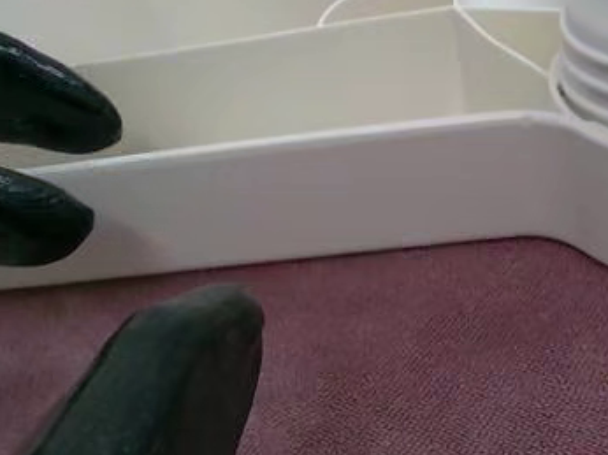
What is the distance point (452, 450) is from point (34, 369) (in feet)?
0.350

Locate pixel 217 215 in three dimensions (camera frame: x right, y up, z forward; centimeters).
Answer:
(-2.0, 0.3, 17.1)

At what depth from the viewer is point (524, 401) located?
0.435 ft

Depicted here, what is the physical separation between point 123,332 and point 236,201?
0.086 m

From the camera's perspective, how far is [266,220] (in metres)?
0.169

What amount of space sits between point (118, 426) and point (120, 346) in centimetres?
1.5

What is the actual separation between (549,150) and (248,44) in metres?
0.079

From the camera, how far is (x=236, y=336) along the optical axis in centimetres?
9.0

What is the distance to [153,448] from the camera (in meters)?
0.065

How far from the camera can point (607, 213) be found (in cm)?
13.9

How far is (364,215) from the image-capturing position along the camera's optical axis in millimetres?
163

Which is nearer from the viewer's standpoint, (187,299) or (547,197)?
(187,299)

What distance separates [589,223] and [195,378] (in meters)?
0.102

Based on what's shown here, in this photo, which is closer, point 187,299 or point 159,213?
point 187,299

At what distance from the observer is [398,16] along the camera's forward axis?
16.5cm

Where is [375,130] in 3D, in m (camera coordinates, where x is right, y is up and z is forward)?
(0.015, 0.020, 0.146)

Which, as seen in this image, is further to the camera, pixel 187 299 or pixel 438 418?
pixel 438 418

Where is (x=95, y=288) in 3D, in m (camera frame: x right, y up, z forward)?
(-0.053, -0.016, 0.195)

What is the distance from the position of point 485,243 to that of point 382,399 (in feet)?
0.156

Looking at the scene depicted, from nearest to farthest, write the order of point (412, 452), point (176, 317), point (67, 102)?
1. point (176, 317)
2. point (412, 452)
3. point (67, 102)

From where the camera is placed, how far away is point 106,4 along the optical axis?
0.797ft

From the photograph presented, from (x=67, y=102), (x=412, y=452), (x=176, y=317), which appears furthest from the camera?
(x=67, y=102)

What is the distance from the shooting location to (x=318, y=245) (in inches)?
6.78
